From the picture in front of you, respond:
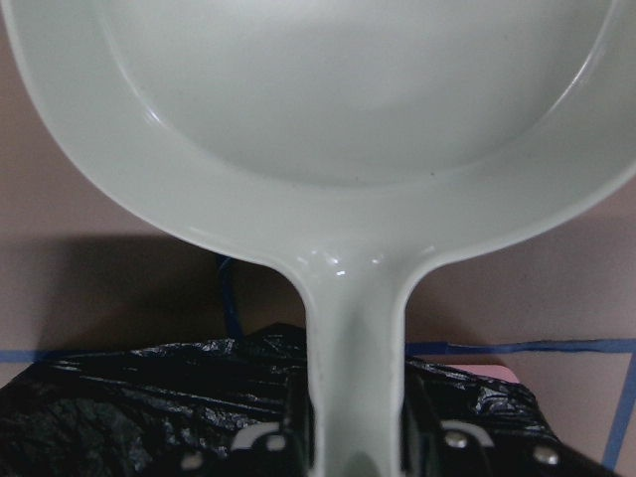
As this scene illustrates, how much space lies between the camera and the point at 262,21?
19.0 cm

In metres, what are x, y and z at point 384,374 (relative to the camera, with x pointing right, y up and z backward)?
(0.021, -0.044, -0.151)

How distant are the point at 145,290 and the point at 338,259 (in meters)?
0.150

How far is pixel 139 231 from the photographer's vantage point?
0.835ft

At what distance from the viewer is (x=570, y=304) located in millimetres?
260

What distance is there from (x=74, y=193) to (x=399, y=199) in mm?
174

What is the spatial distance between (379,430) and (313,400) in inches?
0.92

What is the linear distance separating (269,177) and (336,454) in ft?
0.374

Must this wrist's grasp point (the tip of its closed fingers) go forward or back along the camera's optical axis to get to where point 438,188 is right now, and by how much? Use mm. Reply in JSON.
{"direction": "forward", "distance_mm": 36}

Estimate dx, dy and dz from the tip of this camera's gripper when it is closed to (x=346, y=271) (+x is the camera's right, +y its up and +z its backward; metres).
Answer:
(-0.002, 0.046, -0.006)

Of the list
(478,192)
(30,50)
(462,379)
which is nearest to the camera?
(30,50)

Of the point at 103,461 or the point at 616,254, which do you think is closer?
the point at 103,461

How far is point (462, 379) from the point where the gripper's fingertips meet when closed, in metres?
0.108

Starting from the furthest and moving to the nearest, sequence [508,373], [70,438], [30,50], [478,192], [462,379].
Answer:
[508,373] → [462,379] → [70,438] → [478,192] → [30,50]

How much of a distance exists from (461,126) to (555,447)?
0.134 metres

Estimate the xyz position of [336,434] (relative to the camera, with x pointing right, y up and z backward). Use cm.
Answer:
(0.5, -6.5, -15.3)

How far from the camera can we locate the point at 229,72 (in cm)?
19.5

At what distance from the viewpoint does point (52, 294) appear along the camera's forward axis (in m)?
0.274

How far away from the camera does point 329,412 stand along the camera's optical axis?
0.153m

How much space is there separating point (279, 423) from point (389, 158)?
0.121 m

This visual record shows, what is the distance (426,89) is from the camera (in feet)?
0.650

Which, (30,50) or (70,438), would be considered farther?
(70,438)

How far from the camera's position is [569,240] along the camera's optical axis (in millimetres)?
245

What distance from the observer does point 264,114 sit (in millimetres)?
201

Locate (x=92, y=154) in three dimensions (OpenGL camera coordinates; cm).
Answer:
(-7.7, 2.9, -15.7)

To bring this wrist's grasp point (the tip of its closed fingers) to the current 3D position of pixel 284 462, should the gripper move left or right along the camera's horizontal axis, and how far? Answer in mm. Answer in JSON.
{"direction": "left", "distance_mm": 20}

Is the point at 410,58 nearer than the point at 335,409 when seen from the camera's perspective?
No
